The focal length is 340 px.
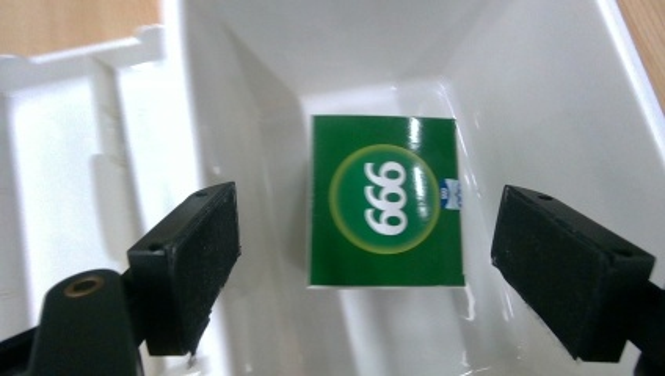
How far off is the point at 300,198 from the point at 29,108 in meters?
0.211

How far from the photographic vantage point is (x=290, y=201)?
0.246m

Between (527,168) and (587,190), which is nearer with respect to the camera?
(587,190)

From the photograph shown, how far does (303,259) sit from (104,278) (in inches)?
7.08

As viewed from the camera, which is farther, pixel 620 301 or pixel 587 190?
pixel 587 190

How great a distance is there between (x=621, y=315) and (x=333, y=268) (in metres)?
0.114

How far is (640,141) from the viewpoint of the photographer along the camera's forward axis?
0.141 meters

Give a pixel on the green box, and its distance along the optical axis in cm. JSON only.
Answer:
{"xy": [385, 202], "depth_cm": 17.0}

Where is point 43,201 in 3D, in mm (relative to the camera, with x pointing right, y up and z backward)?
(-203, -10, -238)

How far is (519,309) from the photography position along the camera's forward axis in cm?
23.6

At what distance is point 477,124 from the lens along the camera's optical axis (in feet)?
0.808

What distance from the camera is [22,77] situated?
0.254 meters

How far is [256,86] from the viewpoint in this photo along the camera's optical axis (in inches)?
8.99

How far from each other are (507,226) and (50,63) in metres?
0.326

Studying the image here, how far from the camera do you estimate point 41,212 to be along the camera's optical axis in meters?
0.236

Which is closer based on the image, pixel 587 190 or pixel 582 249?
pixel 582 249

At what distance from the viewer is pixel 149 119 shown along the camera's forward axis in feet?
0.830

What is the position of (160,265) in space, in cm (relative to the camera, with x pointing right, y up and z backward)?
(-3.2, -1.4, -6.3)
